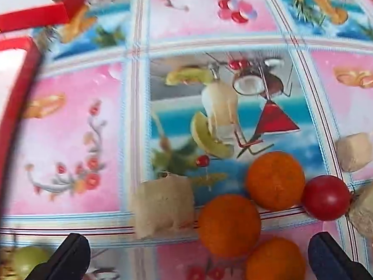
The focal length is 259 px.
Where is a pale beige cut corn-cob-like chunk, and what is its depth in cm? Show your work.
Pixel: (162, 205)
Opposite edges: (132, 211), (193, 198)
Size in the image = sqrt((193 - 132)^2 + (211 - 198)^2) = 62 px
Actual size ≈ 4.0 cm
Depth = focal length * actual size / size in the image = 259 * 4.0 / 62 = 16.7 cm
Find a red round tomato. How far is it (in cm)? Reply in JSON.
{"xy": [326, 197], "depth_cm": 14.7}
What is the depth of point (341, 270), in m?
0.073
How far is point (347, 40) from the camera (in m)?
0.212
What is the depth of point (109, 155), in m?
0.169
